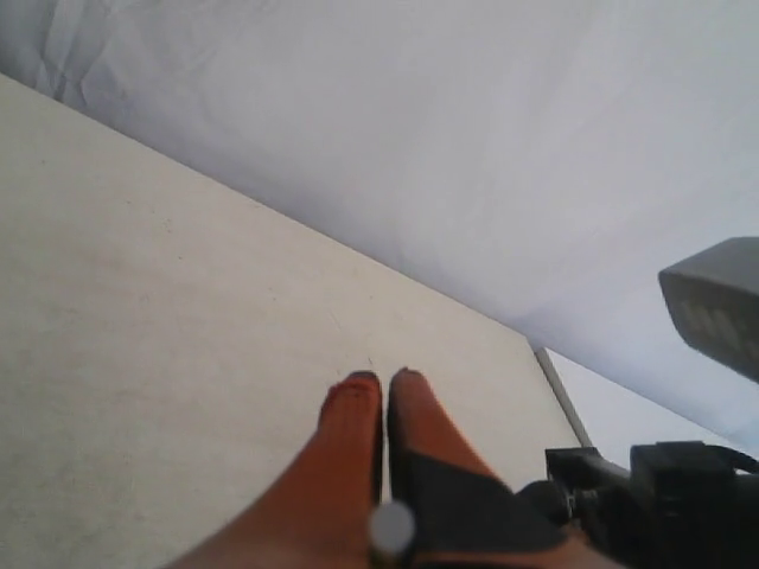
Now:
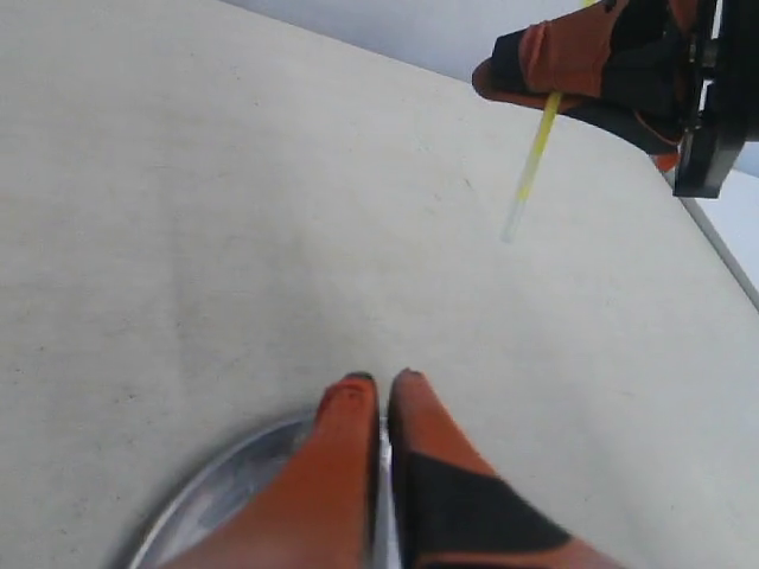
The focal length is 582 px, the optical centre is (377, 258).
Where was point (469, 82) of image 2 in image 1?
[382, 263]
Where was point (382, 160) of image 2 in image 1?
[293, 328]
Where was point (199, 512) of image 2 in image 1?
out of view
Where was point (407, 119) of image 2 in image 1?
[323, 290]
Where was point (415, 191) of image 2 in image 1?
[320, 362]
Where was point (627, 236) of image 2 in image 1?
[509, 430]
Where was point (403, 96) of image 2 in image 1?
[323, 268]
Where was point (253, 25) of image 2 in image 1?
[194, 184]
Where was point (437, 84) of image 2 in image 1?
[354, 261]
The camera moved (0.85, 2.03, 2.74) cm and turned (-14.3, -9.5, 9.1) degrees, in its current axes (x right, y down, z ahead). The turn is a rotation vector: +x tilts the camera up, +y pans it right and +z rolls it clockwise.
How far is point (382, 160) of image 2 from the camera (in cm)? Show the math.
Match in image 1: (293, 328)
Lens distortion: small
With the camera's turn undone = (293, 328) rotated by (14.3, 9.5, -9.1) degrees = (391, 187)
Parallax in y = 187 − 160 = 27 px
Pixels from centre = 187 − 258 = -71 px
Depth = (focal length × move down − pixels from centre × move ahead) ÷ parallax = (582 × 2.03 − (-71) × 2.74) ÷ 27 = (1181.46 − (-194.54)) ÷ 27 = 1376 ÷ 27 = 51.0 cm
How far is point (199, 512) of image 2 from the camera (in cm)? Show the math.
Match in image 1: out of view, so can't triangulate
Estimated depth ≈ 26.6 cm
